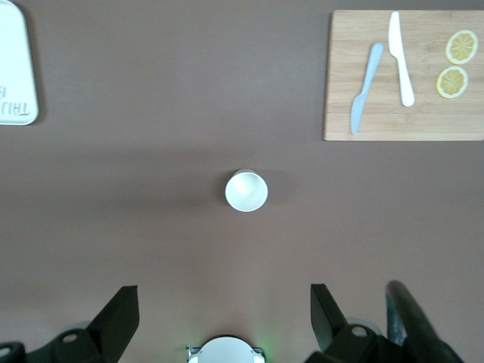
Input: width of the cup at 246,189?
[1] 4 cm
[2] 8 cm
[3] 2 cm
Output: 2
